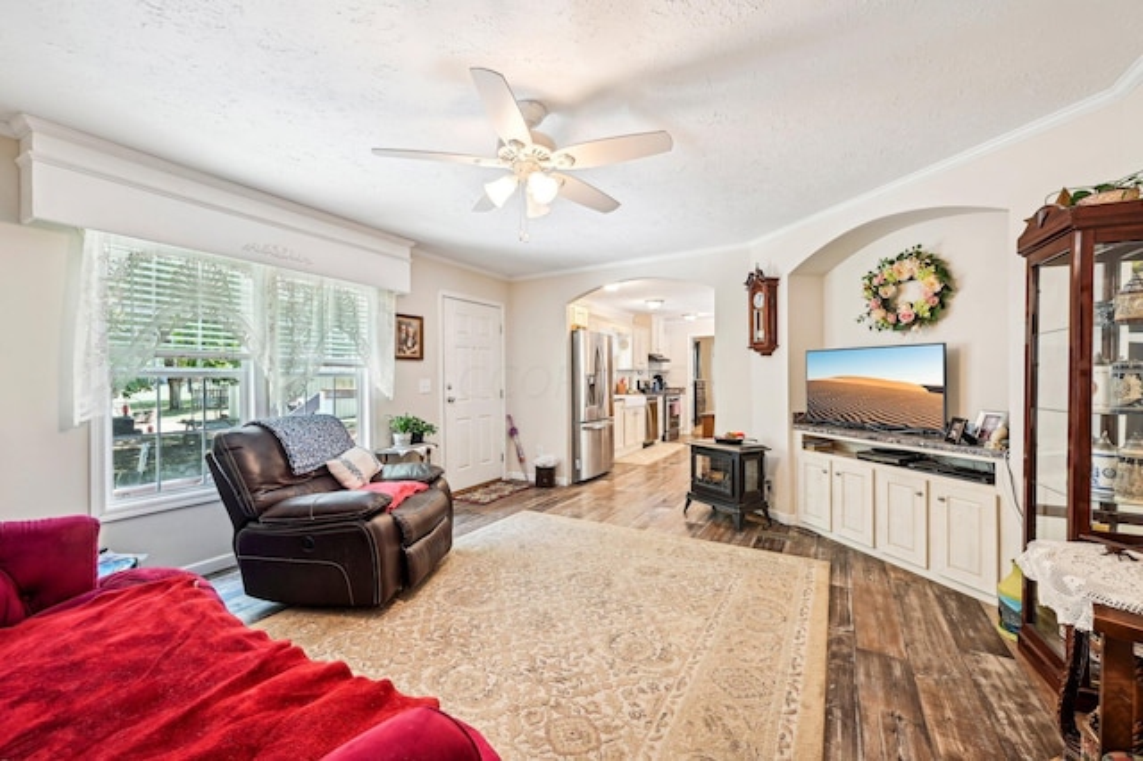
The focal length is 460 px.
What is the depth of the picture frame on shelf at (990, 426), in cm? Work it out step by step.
Edges: (1005, 411), (978, 444)
True span ≈ 24.8 cm
Span in pixels = √((1005 − 978)² + (444 − 411)²) = 43 px
Depth = focal length × true span ÷ span in pixels = 460 × 24.8 ÷ 43 = 265.3 cm
